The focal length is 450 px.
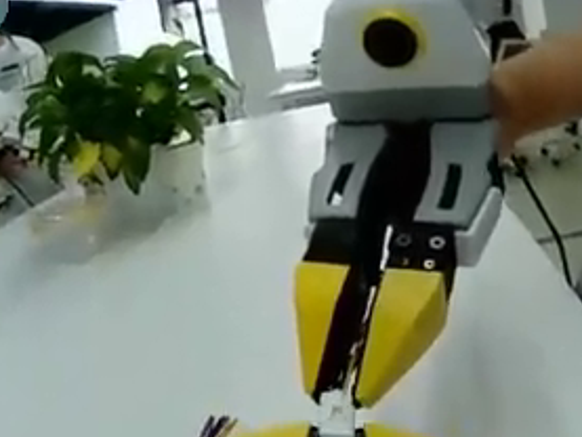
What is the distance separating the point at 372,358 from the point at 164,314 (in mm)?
341

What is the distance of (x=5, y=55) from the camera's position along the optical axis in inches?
49.94

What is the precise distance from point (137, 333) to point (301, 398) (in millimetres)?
202

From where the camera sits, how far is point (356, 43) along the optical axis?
0.584 feet

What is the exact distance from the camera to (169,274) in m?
0.522

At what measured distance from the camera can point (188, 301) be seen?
44.7 centimetres

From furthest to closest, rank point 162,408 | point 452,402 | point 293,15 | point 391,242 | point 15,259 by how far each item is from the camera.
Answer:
1. point 293,15
2. point 15,259
3. point 162,408
4. point 452,402
5. point 391,242

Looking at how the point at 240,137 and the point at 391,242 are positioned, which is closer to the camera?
the point at 391,242

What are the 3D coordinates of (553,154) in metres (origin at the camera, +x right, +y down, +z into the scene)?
(2.035, -0.510, 3.000)

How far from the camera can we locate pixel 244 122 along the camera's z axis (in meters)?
1.836

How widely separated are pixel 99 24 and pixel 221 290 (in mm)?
6194

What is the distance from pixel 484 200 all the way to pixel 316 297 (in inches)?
2.93

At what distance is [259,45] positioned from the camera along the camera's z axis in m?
5.380

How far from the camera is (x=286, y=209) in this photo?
0.658 metres

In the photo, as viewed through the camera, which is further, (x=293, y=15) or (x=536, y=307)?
(x=293, y=15)

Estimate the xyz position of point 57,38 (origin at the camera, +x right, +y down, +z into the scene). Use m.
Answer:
(-3.498, -2.602, 5.503)

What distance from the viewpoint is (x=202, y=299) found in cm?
44.6

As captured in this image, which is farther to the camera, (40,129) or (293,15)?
(293,15)

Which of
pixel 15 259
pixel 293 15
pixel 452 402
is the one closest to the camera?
pixel 452 402

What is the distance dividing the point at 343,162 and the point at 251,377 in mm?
193

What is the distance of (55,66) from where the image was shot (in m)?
0.689

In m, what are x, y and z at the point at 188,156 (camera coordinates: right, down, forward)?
(-0.175, -0.104, 0.731)

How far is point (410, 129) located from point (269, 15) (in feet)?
18.599
